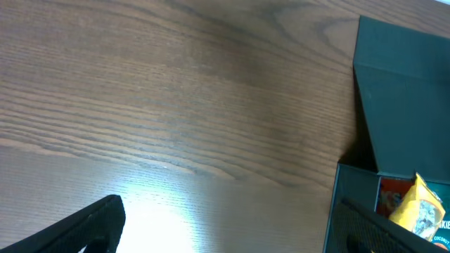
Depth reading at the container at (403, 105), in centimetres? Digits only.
35.1
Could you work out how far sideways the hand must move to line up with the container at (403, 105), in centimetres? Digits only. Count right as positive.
27.6
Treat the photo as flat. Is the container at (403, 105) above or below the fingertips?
above
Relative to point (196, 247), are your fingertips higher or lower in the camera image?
higher
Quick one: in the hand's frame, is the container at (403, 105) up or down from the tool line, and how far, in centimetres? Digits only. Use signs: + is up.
-5.3
